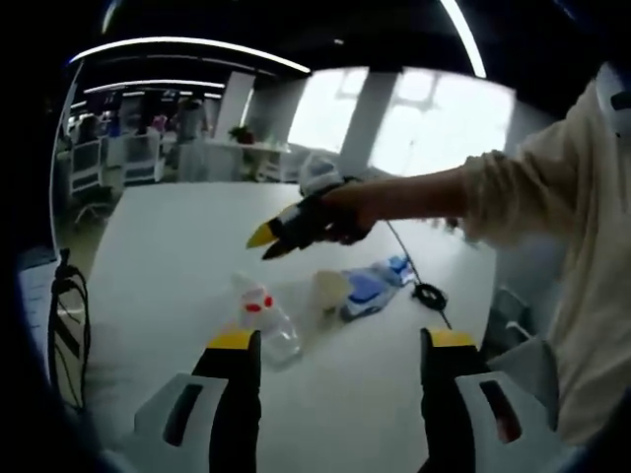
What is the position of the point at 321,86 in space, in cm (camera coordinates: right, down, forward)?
(-27.1, -318.4, 337.2)

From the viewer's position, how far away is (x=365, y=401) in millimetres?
240

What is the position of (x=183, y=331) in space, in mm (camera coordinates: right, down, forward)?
(-234, 137, 239)

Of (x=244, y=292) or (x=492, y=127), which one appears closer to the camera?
(x=244, y=292)

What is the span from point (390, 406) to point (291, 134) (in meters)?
4.869

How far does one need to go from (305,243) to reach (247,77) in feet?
19.433

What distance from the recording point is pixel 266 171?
293.0 centimetres

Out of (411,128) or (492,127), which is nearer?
(492,127)

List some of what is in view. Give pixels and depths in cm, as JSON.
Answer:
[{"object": "bench", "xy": [176, 245], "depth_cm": 40.1}]

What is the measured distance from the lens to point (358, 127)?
2986mm

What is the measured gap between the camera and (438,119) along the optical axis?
6.959 ft

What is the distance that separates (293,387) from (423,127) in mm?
2957

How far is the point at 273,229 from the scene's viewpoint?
0.309 metres

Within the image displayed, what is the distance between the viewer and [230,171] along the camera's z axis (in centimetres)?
118.6

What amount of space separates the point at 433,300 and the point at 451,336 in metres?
0.487

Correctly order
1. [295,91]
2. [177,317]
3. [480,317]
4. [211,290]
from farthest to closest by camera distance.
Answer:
[295,91] → [480,317] → [211,290] → [177,317]

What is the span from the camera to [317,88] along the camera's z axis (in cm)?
345.9

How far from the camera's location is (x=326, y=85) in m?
3.282
